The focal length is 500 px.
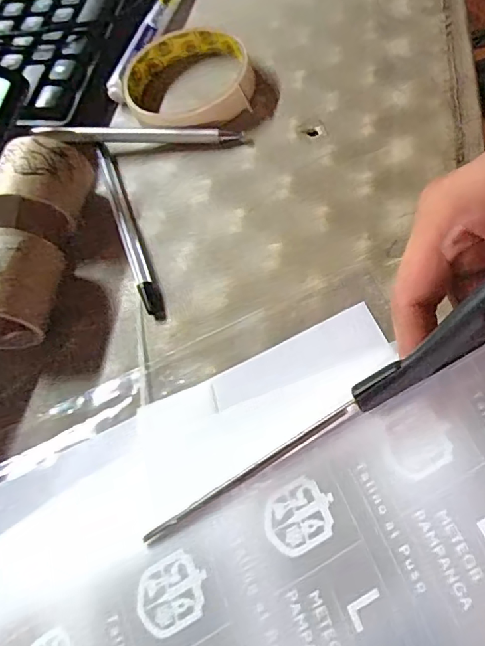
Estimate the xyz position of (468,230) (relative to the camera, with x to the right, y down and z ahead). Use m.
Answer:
(0.079, -0.032, 0.159)

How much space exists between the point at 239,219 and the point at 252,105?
87 mm

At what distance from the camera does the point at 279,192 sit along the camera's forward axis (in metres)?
0.273

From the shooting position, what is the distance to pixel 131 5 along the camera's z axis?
355 mm

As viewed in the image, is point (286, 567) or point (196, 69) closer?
point (286, 567)

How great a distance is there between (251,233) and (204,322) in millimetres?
55

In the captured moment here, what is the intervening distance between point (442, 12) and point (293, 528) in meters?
0.327

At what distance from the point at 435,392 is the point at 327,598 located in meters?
0.069

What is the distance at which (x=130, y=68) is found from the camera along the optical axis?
328 millimetres

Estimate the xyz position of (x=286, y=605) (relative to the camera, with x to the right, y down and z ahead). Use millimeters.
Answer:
(16, 83, 164)

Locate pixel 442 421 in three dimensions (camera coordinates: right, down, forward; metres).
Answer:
(0.068, 0.032, 0.162)

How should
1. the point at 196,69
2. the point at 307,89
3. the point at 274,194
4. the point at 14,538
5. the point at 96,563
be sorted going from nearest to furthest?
the point at 96,563
the point at 14,538
the point at 274,194
the point at 307,89
the point at 196,69

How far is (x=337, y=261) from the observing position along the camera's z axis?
0.243 m

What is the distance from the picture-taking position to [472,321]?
0.472 ft

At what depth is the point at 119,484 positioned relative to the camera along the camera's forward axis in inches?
8.09

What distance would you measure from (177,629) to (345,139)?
0.778 feet

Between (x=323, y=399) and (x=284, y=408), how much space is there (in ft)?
0.053

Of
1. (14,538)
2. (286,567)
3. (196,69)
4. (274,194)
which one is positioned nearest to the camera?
(286,567)

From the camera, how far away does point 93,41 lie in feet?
1.122

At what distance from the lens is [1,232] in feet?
0.833

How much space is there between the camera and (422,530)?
0.508 feet

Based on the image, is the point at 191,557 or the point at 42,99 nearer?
the point at 191,557

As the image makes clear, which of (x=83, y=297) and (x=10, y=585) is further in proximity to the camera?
(x=83, y=297)
